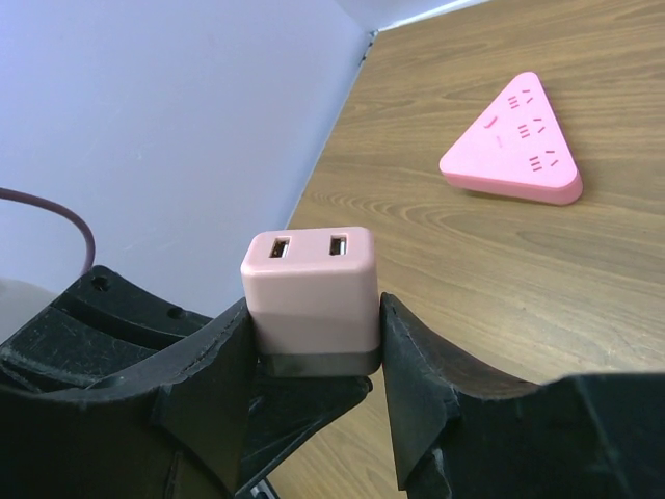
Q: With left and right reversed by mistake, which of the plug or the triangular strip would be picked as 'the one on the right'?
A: the plug
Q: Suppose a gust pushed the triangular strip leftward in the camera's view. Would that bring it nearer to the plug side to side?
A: yes
